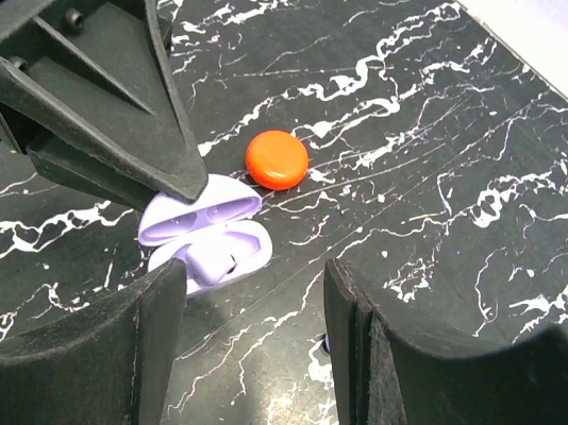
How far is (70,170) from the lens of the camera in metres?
0.167

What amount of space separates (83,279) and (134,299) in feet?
0.678

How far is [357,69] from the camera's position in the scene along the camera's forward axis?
406mm

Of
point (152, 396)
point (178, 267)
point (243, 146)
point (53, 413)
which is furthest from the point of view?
point (243, 146)

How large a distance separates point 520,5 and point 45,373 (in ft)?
1.839

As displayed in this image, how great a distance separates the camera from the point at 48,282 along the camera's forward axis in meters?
0.274

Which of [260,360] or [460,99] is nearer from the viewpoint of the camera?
[260,360]

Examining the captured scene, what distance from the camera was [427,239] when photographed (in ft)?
1.110

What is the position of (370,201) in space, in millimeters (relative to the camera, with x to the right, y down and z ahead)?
(71, -9, 345)

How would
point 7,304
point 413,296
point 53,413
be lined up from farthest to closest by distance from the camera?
point 413,296, point 7,304, point 53,413

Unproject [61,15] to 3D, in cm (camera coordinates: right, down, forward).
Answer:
(-7.9, -7.0, 14.6)

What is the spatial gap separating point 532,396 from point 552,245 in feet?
1.247

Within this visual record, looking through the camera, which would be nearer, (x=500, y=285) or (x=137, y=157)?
(x=137, y=157)

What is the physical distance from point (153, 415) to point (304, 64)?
1.161 feet

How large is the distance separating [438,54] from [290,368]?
34.8cm

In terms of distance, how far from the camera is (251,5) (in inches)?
16.49

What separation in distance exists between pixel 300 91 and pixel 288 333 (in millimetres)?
215

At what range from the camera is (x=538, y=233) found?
0.361 m

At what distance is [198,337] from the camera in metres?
0.276

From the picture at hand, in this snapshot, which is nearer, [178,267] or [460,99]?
[178,267]

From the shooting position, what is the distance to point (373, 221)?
1.106 feet

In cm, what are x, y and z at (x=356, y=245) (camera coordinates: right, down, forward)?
(5.6, 2.6, 32.5)

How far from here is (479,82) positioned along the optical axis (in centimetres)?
42.9
